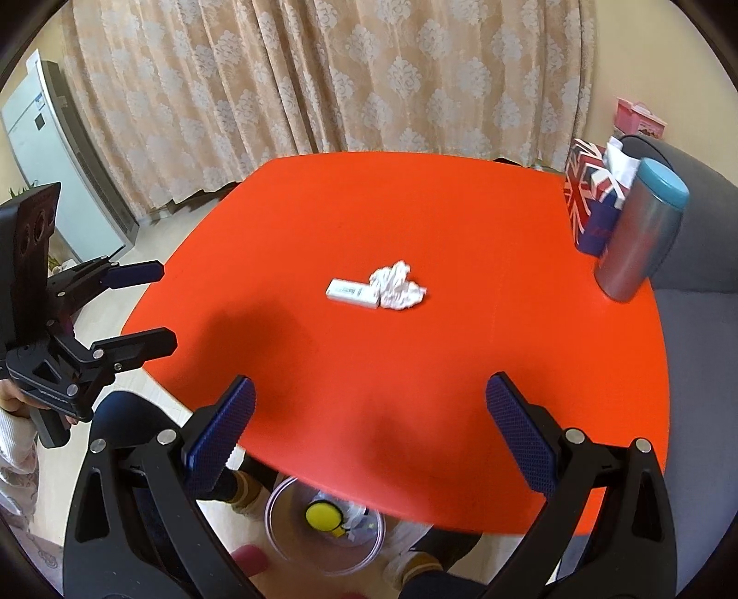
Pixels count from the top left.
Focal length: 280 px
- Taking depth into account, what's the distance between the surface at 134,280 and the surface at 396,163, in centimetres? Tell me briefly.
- 44.0 cm
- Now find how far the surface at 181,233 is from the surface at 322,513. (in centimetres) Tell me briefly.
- Approximately 169.2 cm.
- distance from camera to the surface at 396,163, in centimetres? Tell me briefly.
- 46.4 cm or so.
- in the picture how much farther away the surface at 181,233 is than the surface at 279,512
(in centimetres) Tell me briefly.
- by 105.3 cm
